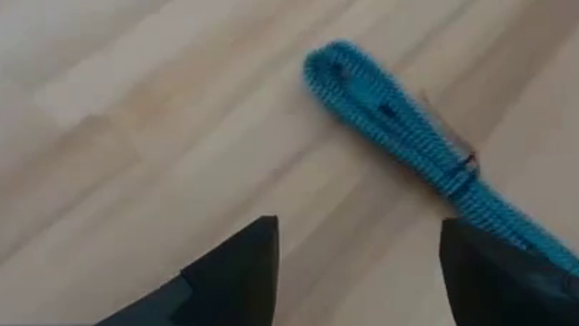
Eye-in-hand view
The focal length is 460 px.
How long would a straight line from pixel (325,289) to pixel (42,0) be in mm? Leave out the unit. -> 164
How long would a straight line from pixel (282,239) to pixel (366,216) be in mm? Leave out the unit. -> 34
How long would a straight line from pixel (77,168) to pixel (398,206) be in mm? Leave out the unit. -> 119
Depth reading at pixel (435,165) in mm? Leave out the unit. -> 174
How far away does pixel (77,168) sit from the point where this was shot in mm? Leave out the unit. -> 171
